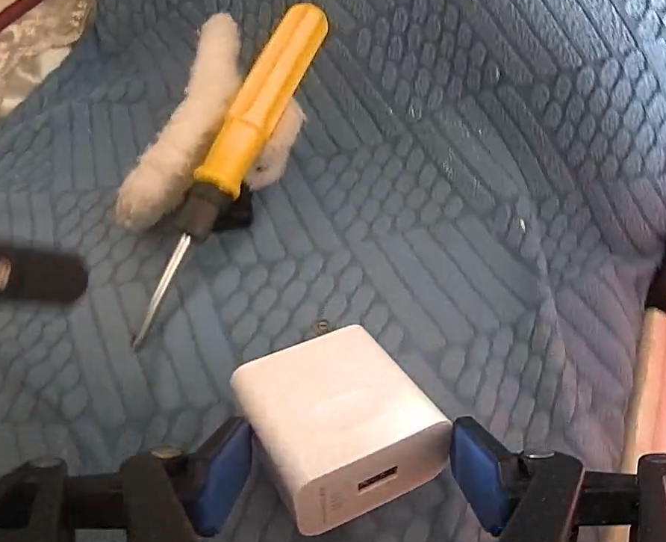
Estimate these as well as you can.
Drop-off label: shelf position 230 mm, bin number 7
Check: the point at pixel x=189, y=131 nearer than 0.1 metres to camera?
Answer:
no
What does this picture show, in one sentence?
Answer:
It shows a gripper's blue-padded jaws on either side of a white charger block on a blue patterned cloth, with a screwdriver nearby.
Find the real distance, not the image one, between the point at pixel x=189, y=131 and the surface at x=150, y=391. Use meters.
Answer:
0.102 metres
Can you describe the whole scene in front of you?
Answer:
A blue textured fabric with a pattern of ovals and stripes covers most of the view, and a white block with a USB port sits between the gripper's jaws. Further back, a screwdriver lies across a fuzzy whitish object. Parts of other items show at the edges, including a blurry dark object on the left.
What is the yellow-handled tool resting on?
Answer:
It is resting on a fuzzy, whitish object that lies on the blue fabric.
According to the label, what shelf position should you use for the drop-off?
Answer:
230 mm
Estimate depth: the surface at x=388, y=278. Use meters.
Answer:
0.226 metres
Give the depth of the screwdriver at pixel x=249, y=125 relative to the camera. Use meters.
Answer:
0.212 metres
